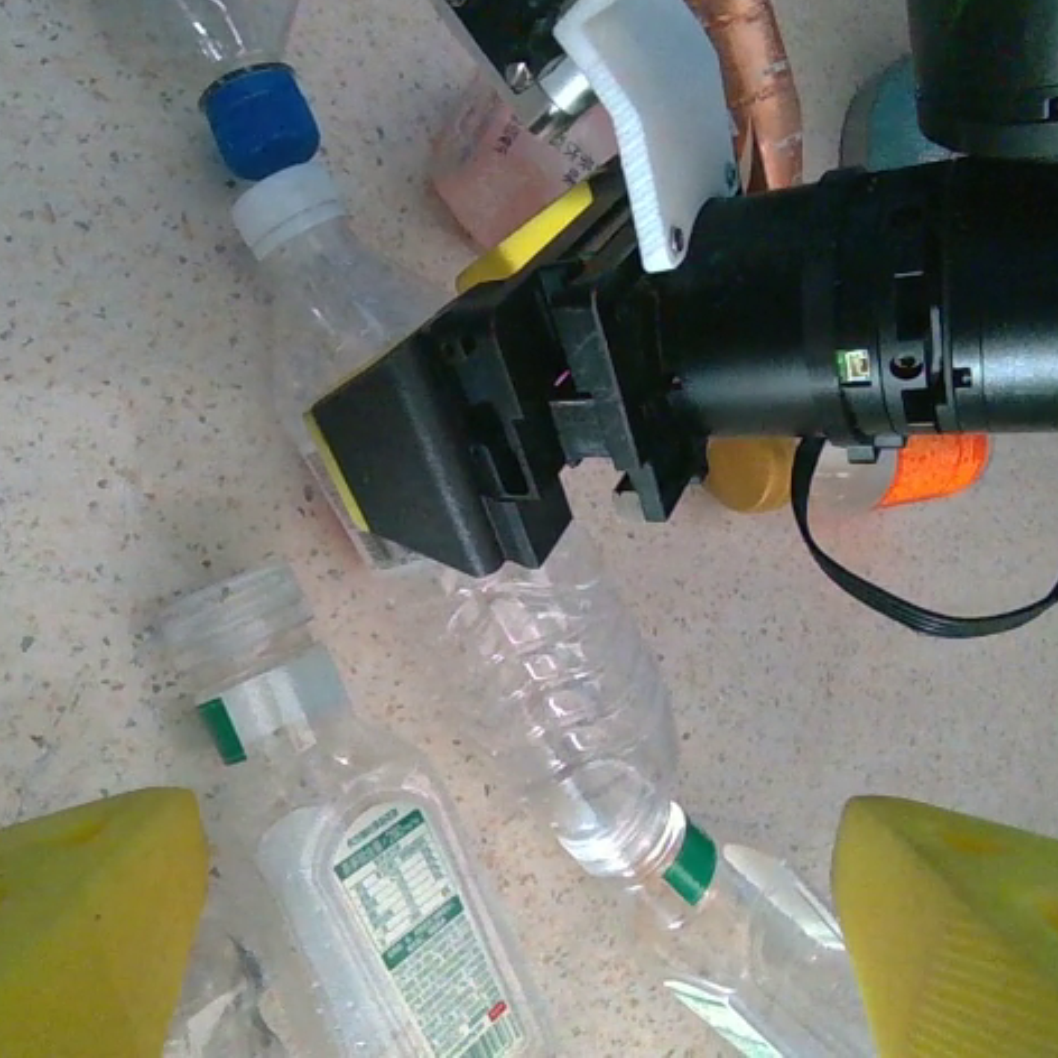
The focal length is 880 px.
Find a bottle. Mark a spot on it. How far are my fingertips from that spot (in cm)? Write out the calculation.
Where the fingertips would meet: at (516, 839), depth ≈ 9.3 cm
Bottle: at (393, 958), depth ≈ 22.3 cm
Ahead = object depth − fingertip depth = 22.3 − 9.3 = 13.0 cm
Right of the fingertips ≈ -3.0 cm
Down from the fingertips ≈ 7.9 cm
Distance = √(ahead² + right² + down²) = √(13.0² + (-3.0)² + 7.9²) = 15.5 cm
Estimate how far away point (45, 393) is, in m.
0.250
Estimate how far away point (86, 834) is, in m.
0.078
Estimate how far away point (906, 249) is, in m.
0.161
